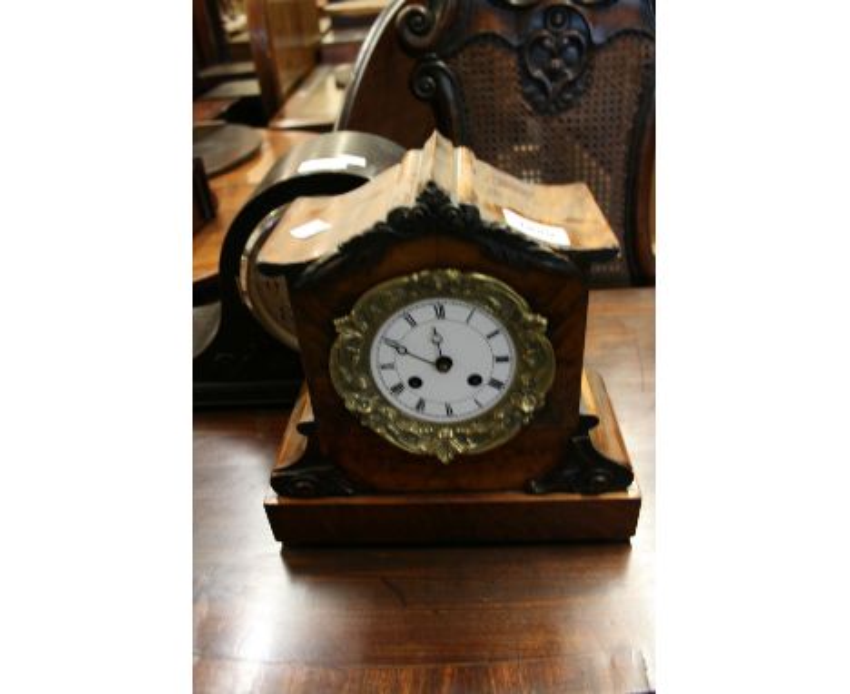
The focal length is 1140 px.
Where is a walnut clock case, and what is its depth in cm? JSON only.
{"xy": [445, 364], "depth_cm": 75.7}
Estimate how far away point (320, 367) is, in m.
0.77
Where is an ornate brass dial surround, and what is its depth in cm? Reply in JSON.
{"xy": [436, 431], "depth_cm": 78.2}
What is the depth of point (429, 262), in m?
0.74
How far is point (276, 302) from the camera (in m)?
0.94
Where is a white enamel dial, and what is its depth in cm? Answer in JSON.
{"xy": [444, 360], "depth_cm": 75.6}
